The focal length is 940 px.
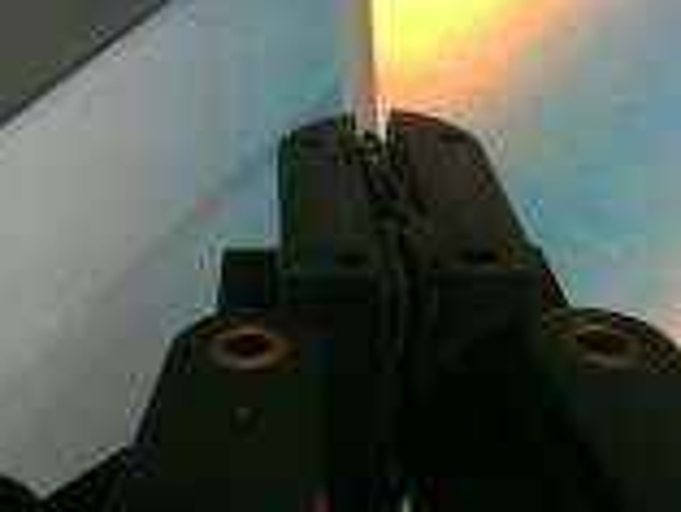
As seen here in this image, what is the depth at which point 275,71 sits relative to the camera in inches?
7.33

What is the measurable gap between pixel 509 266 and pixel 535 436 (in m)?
0.014

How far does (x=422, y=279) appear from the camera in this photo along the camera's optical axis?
0.079m

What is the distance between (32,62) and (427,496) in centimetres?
13.3

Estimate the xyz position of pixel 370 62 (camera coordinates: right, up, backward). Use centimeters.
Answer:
(0.3, 2.2, -10.8)

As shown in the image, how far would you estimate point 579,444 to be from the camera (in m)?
0.063

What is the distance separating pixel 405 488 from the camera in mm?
84

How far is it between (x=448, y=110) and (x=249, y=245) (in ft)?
0.233

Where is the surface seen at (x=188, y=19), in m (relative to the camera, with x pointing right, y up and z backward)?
(-0.031, 0.049, -0.190)

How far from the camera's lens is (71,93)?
0.586 feet

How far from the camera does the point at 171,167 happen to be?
174mm

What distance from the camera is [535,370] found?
0.071 metres

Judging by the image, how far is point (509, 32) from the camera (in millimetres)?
110

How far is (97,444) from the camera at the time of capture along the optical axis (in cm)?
15.0

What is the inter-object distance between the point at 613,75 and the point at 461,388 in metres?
0.047

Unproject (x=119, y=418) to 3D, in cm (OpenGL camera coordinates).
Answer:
(-3.6, -2.6, -15.3)
